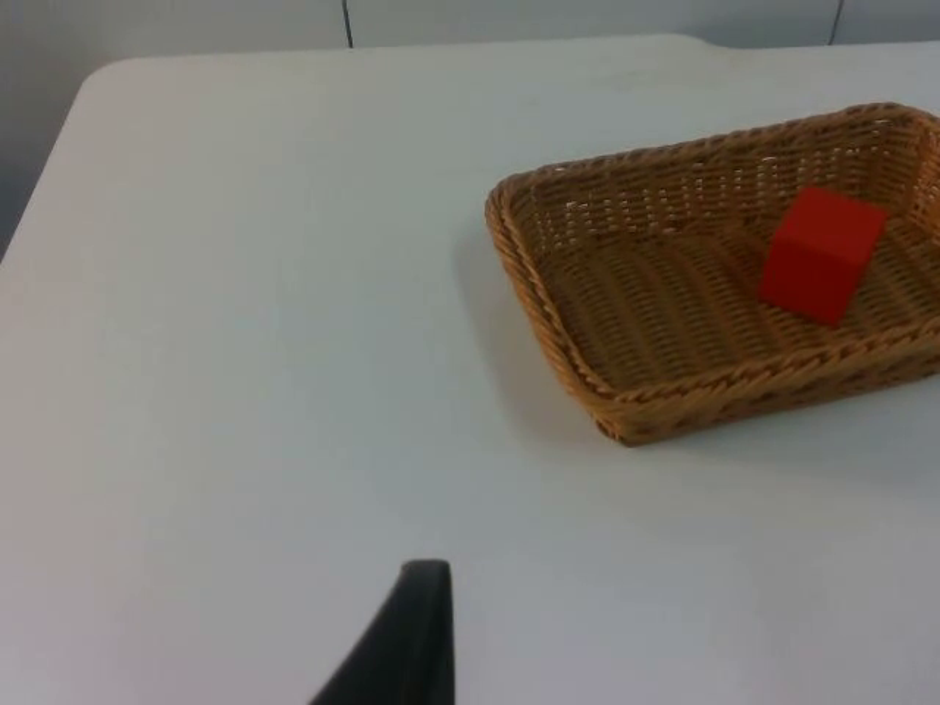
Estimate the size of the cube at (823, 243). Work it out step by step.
Actual span ≈ 7.0 cm
Edge pixels: (793, 312), (845, 195)
Span in pixels = √((845 − 793)² + (312 − 195)²) = 128 px
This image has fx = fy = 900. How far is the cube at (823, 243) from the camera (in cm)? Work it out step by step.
Depth = focal length × actual span ÷ span in pixels = 900 × 7.0 ÷ 128 = 49.2 cm
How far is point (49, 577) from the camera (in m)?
0.436
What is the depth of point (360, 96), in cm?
70.8
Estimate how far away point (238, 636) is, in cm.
41.5
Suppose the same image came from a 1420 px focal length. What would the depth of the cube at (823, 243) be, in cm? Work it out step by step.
Depth = focal length × actual span ÷ span in pixels = 1420 × 7.0 ÷ 128 = 77.7 cm
